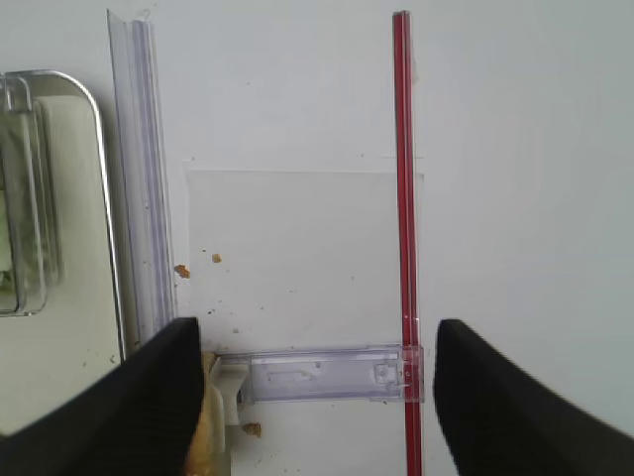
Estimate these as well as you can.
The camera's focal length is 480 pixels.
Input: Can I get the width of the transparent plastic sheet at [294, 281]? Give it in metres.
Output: 0.139 metres.
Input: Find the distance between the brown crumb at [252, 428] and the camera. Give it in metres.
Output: 0.337 metres.
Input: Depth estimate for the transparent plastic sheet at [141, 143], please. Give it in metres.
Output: 0.316 metres.
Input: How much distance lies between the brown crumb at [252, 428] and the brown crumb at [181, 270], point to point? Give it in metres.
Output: 0.121 metres.
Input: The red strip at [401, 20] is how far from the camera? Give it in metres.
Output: 0.306 metres.
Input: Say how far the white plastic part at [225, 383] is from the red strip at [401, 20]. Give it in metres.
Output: 0.252 metres.
